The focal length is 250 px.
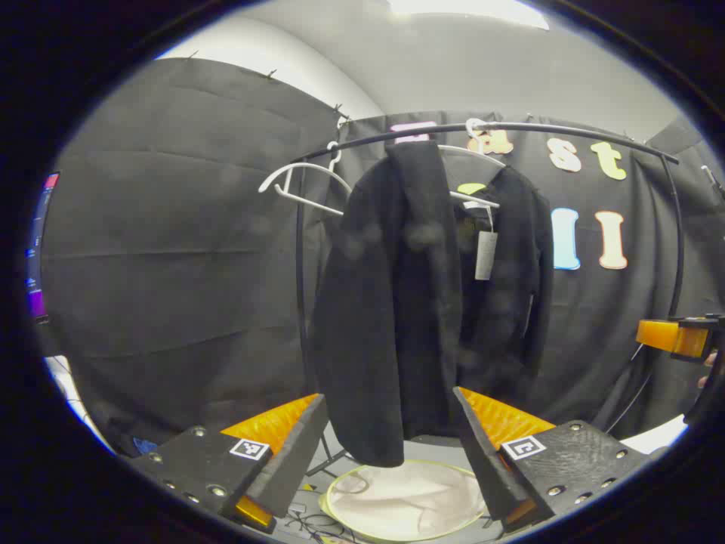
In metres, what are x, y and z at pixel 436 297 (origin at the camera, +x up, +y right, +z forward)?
(-0.038, 0.097, 0.303)

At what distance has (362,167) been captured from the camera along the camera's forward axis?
4.007 feet

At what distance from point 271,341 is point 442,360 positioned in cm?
95.9

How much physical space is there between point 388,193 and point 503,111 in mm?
1282

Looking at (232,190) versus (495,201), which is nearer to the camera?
(495,201)

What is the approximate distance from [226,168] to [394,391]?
103.9 centimetres

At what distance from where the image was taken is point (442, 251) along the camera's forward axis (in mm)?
296

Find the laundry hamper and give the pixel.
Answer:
(402, 502)

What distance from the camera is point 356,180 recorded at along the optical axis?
1.23 m

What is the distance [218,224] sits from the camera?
81.7cm

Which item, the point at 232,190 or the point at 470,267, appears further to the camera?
the point at 232,190

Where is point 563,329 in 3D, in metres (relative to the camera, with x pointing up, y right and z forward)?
(-0.274, 0.840, 0.726)

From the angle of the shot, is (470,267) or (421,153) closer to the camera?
(421,153)

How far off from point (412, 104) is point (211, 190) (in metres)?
2.63

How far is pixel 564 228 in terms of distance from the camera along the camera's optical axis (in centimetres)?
75.0

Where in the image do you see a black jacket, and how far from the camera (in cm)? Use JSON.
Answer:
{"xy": [402, 302], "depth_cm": 32.6}

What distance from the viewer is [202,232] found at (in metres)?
0.76

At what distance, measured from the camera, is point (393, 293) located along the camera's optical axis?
32.7 centimetres

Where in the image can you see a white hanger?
(481, 159)

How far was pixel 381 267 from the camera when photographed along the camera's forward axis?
30.8 cm

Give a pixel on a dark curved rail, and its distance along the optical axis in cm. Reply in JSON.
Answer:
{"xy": [545, 128], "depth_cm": 27.8}
